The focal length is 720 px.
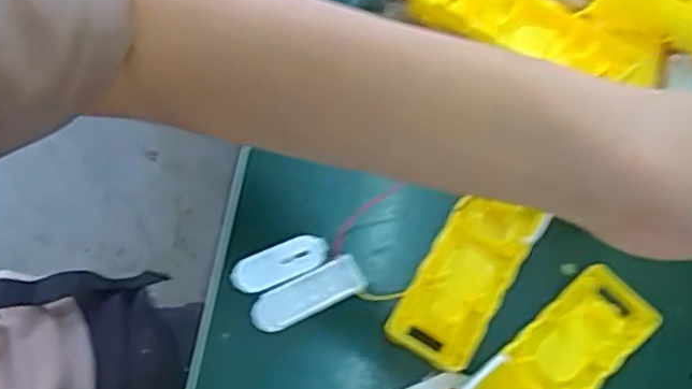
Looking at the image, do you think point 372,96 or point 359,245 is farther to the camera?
point 359,245

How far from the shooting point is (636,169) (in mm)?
211

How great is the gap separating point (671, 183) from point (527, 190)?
49 mm

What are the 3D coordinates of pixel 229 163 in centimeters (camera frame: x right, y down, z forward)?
(-19.9, -5.1, 122.9)

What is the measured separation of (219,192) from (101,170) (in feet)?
0.693

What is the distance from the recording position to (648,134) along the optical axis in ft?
0.693

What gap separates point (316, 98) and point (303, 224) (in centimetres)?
12.6

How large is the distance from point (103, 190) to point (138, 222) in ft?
0.271

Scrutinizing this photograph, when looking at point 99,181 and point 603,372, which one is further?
point 99,181

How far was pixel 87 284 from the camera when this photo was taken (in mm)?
506

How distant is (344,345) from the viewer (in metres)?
0.367

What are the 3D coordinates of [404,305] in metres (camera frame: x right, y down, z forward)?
(0.029, 0.056, 0.364)

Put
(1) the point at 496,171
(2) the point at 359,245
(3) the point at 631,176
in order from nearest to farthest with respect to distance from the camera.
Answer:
(3) the point at 631,176 → (1) the point at 496,171 → (2) the point at 359,245

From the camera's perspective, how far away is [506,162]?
0.793ft

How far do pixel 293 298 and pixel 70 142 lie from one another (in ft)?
3.222

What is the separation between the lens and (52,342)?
0.443 meters

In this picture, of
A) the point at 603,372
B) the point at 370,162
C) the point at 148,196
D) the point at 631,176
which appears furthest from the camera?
the point at 148,196

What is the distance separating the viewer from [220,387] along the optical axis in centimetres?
36.2

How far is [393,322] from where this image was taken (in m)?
0.361

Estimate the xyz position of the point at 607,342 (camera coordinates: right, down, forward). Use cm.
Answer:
(13.1, 7.5, 37.3)

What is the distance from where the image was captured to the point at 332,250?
0.392m

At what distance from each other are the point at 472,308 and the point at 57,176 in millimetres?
1003

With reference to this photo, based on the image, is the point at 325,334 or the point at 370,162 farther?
the point at 325,334
